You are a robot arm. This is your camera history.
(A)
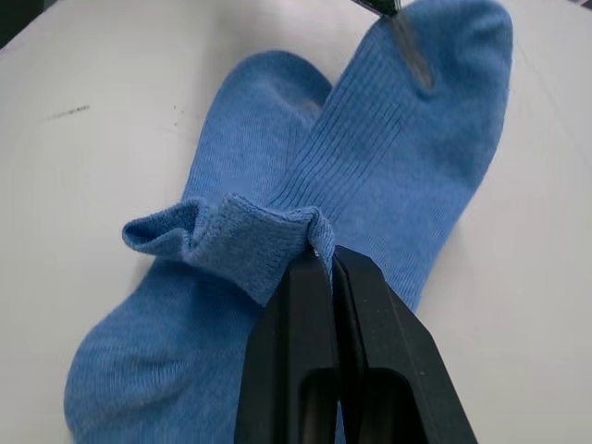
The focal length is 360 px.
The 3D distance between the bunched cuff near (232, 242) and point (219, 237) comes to 0.3 centimeters.
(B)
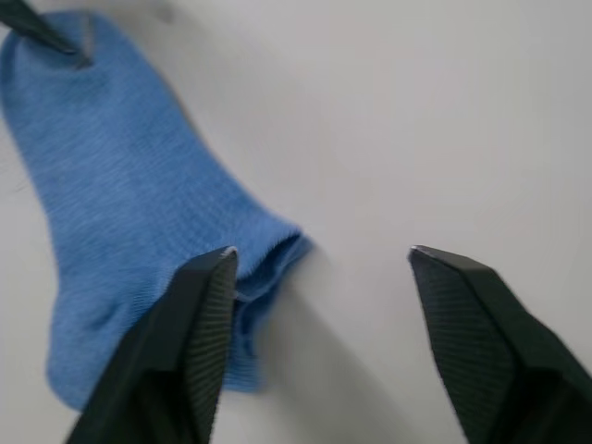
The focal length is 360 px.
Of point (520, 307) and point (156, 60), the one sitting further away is point (156, 60).
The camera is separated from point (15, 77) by 18.7 centimeters.
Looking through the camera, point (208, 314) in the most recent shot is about 7.1 centimeters away.
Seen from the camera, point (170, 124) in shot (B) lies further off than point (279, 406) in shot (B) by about 4.7 centimeters.
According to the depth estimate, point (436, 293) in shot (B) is 8.7 centimeters from the camera.
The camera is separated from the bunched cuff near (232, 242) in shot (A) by 8.9 centimeters.
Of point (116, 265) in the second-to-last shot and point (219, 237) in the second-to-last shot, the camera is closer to point (219, 237) in the second-to-last shot.
